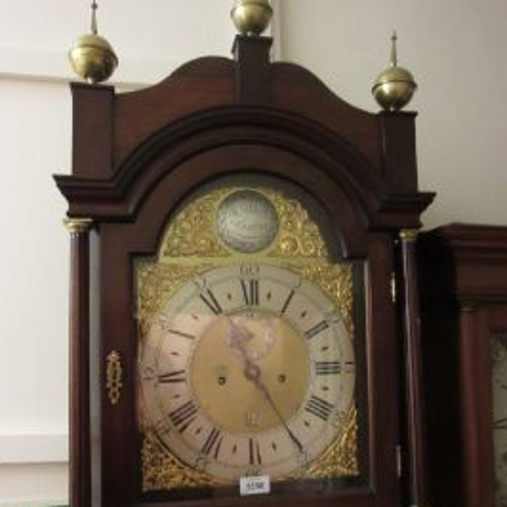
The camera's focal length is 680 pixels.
A ruler laid along the minute hand at (263, 389) would read about 16.3 cm.
